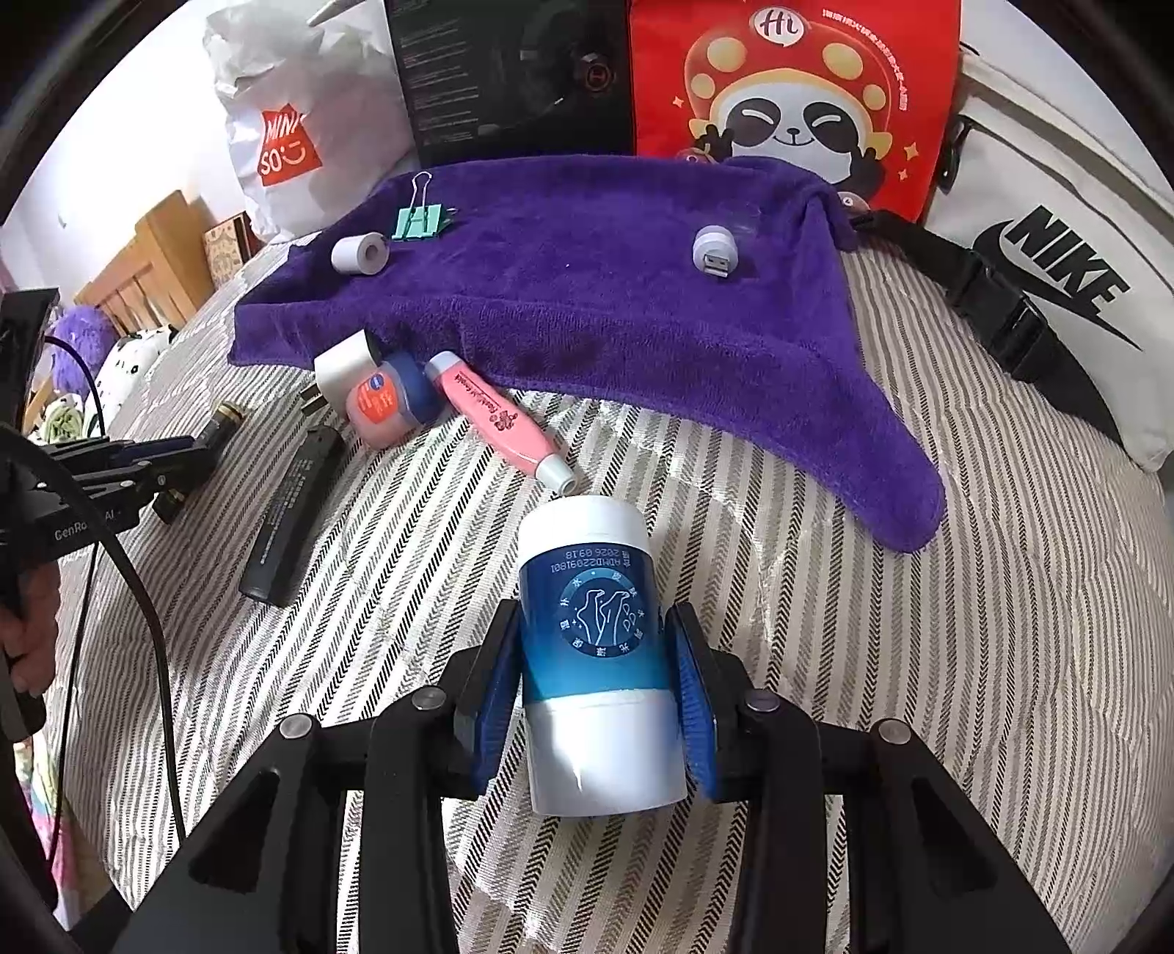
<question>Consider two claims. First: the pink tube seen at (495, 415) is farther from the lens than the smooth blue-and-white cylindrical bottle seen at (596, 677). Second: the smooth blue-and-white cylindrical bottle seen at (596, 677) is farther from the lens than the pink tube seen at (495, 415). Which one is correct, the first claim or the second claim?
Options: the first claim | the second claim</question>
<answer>the first claim</answer>
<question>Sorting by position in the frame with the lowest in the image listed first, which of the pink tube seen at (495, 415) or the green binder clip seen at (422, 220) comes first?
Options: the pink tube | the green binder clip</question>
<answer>the pink tube</answer>
